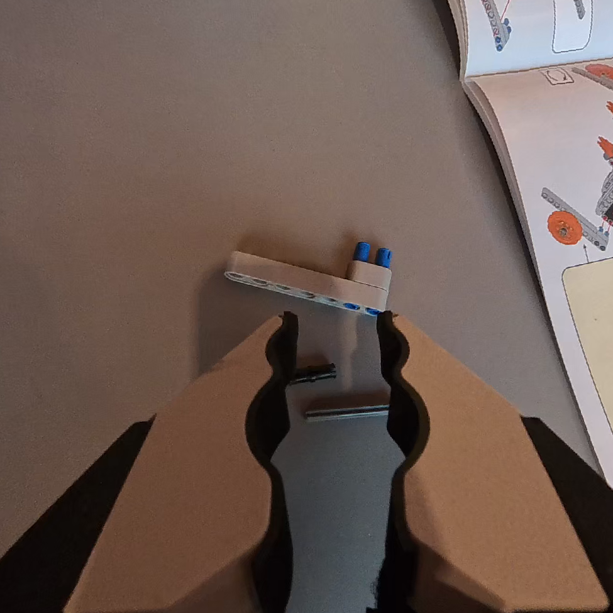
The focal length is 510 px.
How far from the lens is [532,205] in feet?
0.62

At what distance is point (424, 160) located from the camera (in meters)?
0.20

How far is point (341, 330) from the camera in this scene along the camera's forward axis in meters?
0.17

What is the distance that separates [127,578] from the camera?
66mm

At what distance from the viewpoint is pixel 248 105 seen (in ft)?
0.65

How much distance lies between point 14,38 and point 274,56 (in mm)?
89

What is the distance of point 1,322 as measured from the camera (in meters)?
0.16

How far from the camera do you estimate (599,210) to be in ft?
0.64

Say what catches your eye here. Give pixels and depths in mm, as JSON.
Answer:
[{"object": "grey bench", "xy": [38, 149], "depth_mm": 184}, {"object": "light grey beam", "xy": [298, 277], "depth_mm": 172}]

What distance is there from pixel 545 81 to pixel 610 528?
0.20 metres

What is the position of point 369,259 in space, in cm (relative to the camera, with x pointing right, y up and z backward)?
(2.4, 1.5, -18.5)

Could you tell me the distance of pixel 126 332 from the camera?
0.17 metres

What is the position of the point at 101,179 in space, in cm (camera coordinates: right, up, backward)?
(-6.7, 4.1, -18.3)
